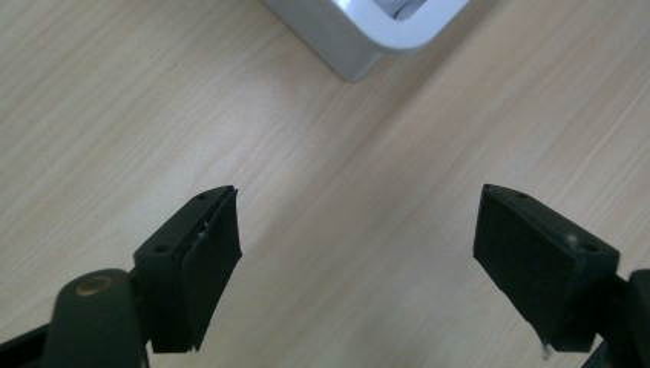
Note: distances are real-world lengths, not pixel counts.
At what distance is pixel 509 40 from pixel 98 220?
0.804 ft

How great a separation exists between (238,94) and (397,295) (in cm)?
14.0

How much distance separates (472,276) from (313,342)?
9.8 cm

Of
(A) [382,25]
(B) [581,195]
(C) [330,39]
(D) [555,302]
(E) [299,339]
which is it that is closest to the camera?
(D) [555,302]

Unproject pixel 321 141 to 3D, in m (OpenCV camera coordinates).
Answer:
(-0.002, -0.023, 0.180)

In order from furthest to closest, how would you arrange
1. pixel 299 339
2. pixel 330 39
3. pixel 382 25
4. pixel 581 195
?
pixel 581 195
pixel 299 339
pixel 330 39
pixel 382 25

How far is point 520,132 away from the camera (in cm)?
19.4

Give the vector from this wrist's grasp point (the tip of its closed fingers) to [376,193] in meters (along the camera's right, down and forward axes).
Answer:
(0.019, -0.002, 0.071)

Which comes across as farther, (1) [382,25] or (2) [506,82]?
(2) [506,82]

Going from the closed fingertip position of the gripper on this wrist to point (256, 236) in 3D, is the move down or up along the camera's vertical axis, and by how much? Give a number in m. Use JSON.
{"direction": "down", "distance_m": 0.020}

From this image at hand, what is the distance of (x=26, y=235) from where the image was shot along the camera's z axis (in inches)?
6.34

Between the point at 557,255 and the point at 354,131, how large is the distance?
126mm

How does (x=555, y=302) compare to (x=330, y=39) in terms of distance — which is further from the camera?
(x=330, y=39)

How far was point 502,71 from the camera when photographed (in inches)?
7.58

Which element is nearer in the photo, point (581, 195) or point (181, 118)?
point (181, 118)

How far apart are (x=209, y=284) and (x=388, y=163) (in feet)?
0.422

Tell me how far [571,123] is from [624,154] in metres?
0.041

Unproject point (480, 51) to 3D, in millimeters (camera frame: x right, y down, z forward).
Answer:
(90, -77, 191)

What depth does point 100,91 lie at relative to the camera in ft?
0.543

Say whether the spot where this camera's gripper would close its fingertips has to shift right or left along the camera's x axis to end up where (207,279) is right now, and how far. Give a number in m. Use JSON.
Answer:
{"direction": "left", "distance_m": 0.037}

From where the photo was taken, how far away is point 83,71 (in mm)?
164

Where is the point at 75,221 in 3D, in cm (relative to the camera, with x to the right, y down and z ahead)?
(-12.4, 1.9, 16.4)

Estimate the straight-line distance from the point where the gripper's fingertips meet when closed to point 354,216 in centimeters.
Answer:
7.0

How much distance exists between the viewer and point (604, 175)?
0.202 meters

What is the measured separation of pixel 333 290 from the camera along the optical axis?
0.182 metres

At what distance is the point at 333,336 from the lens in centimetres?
18.2

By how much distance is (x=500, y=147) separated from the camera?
193 millimetres
